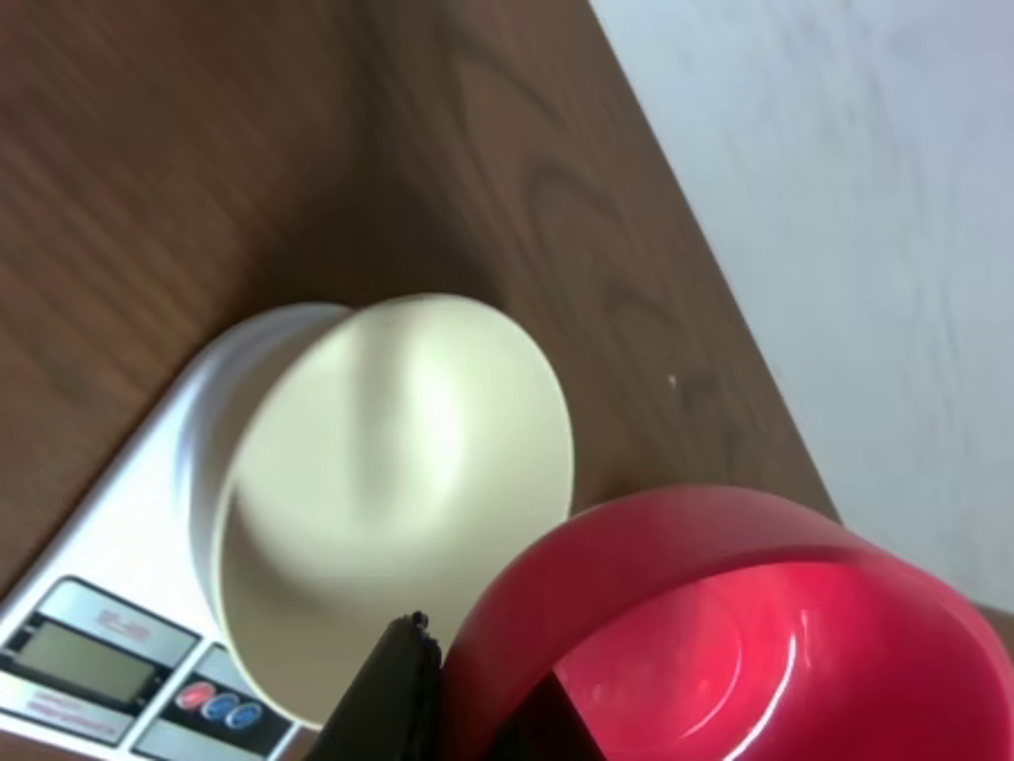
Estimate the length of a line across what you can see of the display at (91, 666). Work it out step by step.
Physical size: about 4.8 cm
Endpoints: (30, 641), (140, 687)
Size in the image = sqrt((140 - 30)^2 + (687 - 641)^2) = 119 px
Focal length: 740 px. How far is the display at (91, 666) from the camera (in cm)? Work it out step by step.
Distance = focal length * physical size / size in the image = 740 * 4.8 / 119 = 29.8 cm
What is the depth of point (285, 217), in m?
0.326
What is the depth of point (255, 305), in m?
0.324
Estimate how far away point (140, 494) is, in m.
0.283
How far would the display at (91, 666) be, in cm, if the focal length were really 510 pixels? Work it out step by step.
Distance = focal length * physical size / size in the image = 510 * 4.8 / 119 = 20.6 cm
